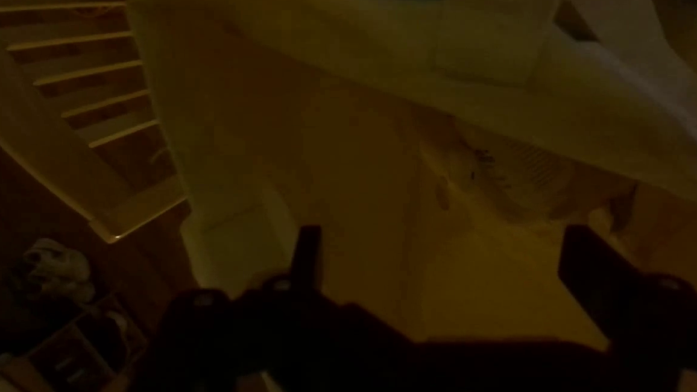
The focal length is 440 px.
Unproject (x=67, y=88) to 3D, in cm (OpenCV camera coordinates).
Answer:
(-33.2, -12.7, 53.5)

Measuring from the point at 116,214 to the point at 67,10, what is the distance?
0.976 ft

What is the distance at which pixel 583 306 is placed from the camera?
144mm

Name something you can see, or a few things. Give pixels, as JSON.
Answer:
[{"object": "pale crinkled packet", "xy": [515, 174]}]

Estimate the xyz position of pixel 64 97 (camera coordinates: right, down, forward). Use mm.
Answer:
(-317, -110, 505)

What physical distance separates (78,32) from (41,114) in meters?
0.156

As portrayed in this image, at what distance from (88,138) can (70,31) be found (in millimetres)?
163

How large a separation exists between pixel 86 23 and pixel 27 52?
82 millimetres

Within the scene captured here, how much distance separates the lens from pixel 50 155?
0.444 m

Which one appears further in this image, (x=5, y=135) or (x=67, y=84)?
(x=67, y=84)

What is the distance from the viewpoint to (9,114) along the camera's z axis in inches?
17.37

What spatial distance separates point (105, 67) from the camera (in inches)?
21.54

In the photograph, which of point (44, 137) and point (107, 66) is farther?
point (107, 66)

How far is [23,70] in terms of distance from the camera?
483 millimetres

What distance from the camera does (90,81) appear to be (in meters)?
0.554

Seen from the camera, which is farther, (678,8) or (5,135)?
(5,135)

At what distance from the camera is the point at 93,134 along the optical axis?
498mm

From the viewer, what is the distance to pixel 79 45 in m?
0.562
